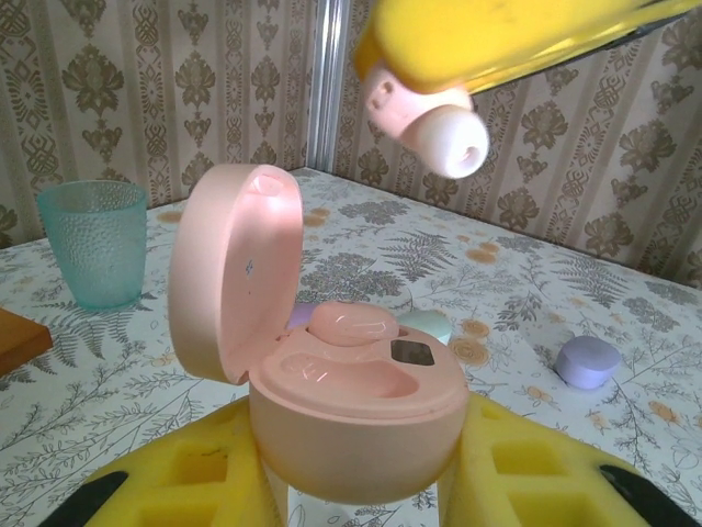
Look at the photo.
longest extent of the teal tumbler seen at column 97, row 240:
114 mm.
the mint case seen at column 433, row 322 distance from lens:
373 mm.
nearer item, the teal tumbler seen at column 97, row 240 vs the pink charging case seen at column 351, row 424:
The pink charging case.
